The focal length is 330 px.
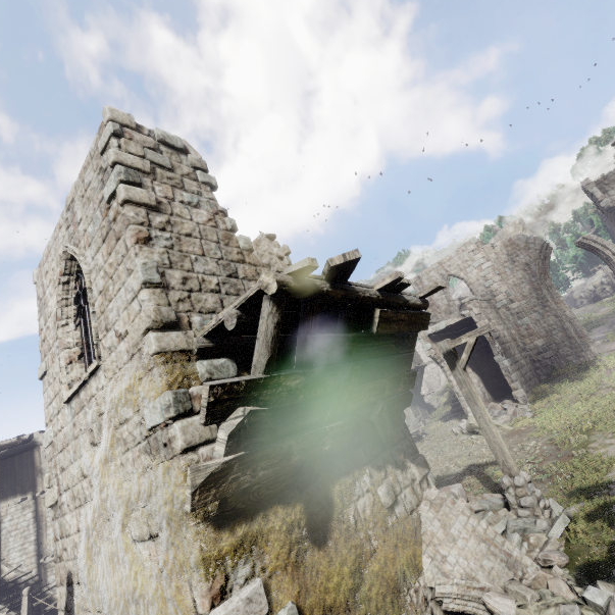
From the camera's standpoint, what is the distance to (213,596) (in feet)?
12.1

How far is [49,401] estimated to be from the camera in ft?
26.3

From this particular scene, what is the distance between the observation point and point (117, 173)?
5.74m

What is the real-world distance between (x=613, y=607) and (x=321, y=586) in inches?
166

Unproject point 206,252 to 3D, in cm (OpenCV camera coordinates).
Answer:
(-195, -107, 635)

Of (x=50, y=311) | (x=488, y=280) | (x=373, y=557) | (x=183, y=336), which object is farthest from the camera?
(x=488, y=280)

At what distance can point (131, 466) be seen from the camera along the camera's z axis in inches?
195

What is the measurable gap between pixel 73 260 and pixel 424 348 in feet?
61.0

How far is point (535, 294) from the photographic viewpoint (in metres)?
21.8

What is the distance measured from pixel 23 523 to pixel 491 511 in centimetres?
2123

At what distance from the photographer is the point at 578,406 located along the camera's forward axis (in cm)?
1374

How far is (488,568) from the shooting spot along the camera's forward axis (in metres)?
6.18

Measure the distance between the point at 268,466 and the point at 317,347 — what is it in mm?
1760

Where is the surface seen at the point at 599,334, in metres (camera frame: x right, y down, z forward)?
(22.70, 2.07, 24.99)

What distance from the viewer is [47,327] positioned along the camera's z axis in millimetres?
8480

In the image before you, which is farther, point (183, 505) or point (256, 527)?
point (256, 527)

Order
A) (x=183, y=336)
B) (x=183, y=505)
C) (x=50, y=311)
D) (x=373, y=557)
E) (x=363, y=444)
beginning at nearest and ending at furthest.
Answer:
(x=183, y=505)
(x=183, y=336)
(x=373, y=557)
(x=363, y=444)
(x=50, y=311)

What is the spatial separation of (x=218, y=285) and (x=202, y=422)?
3073 mm

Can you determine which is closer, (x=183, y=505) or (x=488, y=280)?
(x=183, y=505)

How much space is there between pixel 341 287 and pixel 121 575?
5.44 m

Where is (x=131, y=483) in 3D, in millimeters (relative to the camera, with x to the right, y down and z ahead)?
(-2615, 2621, 4925)

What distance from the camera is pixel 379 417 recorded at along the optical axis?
6.54m
